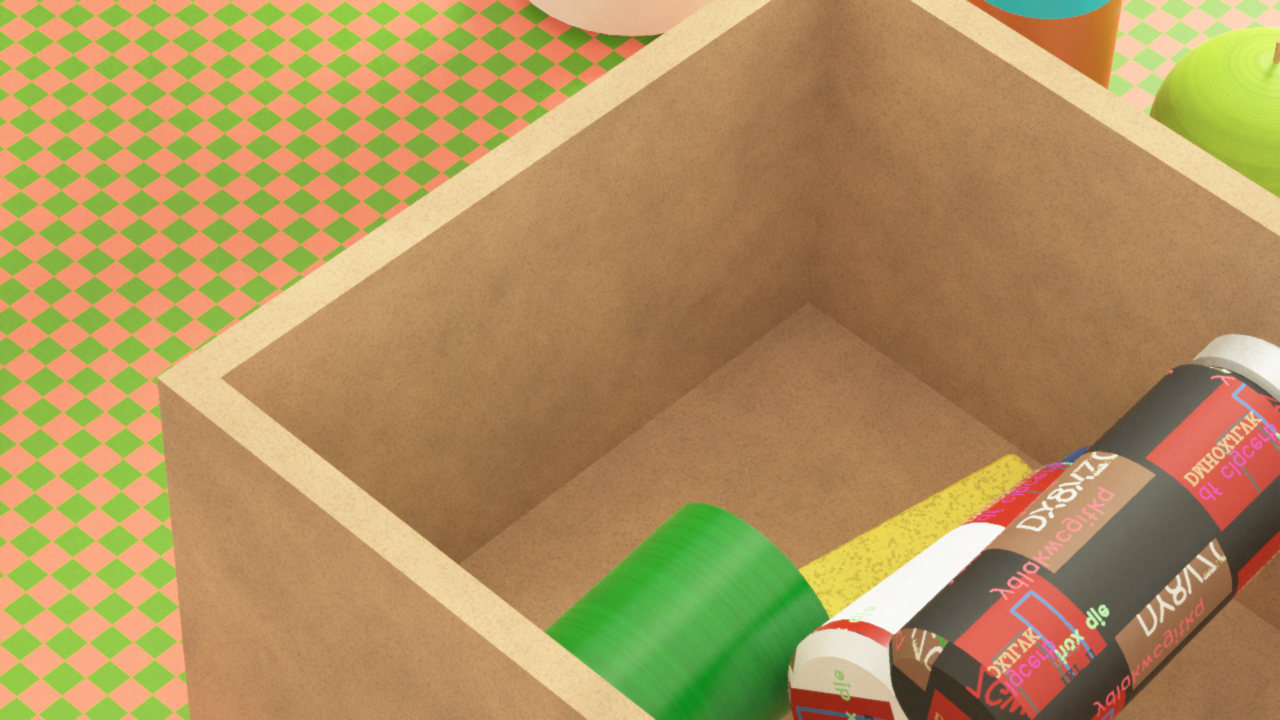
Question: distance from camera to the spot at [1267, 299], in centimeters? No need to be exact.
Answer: 121 centimeters

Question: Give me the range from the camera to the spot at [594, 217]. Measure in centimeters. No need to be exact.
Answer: 125 centimeters

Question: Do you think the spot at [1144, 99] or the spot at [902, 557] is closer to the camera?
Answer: The spot at [902, 557]

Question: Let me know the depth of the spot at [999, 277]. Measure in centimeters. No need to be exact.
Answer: 130 centimeters

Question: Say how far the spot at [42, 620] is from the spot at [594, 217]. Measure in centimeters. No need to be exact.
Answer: 23 centimeters

